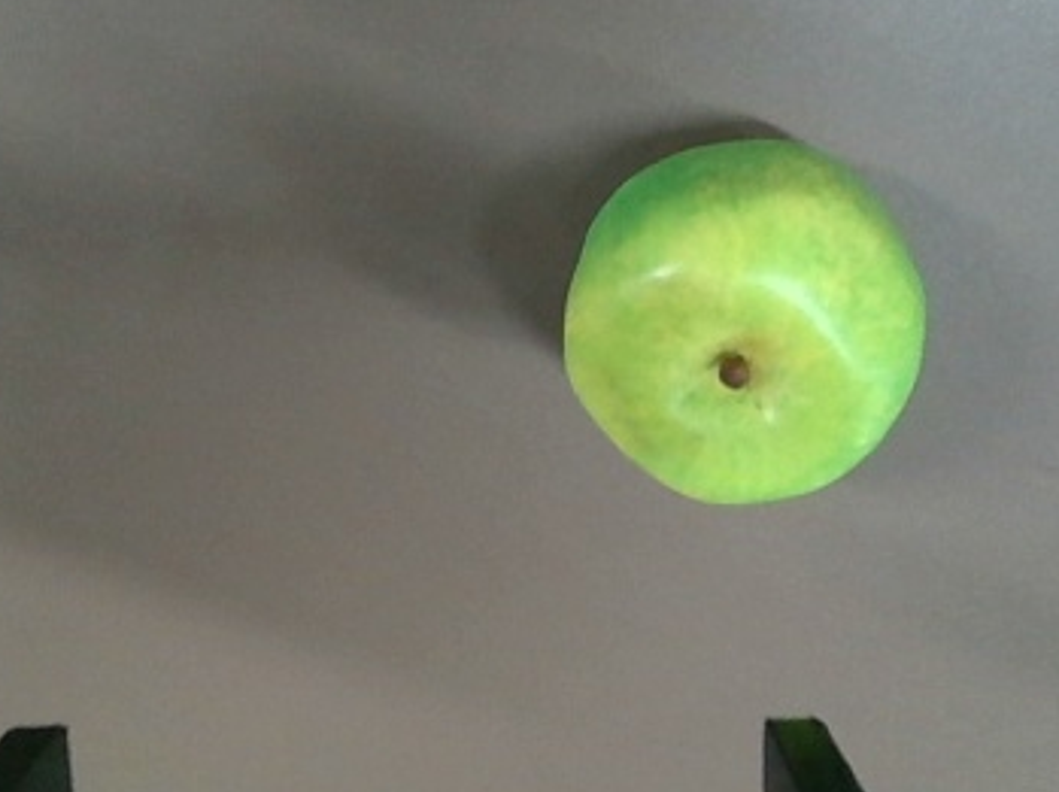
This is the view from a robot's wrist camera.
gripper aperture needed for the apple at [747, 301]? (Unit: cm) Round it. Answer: 7 cm
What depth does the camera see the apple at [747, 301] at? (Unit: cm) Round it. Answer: 23 cm
